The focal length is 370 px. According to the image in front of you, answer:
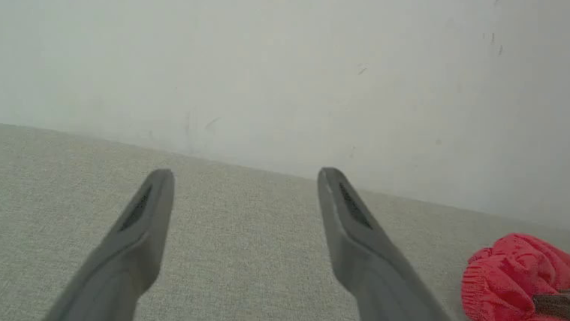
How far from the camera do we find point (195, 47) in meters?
0.51

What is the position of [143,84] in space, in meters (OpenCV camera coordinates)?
(-0.212, -0.113, 0.531)

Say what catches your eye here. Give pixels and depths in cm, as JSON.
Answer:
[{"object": "garment", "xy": [513, 263], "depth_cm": 29.7}]

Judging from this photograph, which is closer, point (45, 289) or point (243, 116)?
point (45, 289)

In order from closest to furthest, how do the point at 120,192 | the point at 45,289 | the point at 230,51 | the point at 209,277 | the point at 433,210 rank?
the point at 45,289 < the point at 209,277 < the point at 120,192 < the point at 433,210 < the point at 230,51

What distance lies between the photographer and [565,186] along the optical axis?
648mm

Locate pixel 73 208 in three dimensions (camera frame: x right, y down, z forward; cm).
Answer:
(-17.8, 4.1, 30.2)

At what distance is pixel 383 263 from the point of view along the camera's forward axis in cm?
7.5

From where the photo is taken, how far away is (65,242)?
0.874 feet

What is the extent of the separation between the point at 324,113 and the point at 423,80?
150 millimetres

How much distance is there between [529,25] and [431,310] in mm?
579

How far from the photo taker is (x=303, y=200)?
15.86 inches

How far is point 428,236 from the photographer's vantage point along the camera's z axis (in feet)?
1.29

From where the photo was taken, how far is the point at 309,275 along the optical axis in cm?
29.8

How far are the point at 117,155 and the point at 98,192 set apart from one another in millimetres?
85

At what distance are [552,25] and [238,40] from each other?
1.420 feet

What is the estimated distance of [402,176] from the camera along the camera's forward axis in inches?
24.70
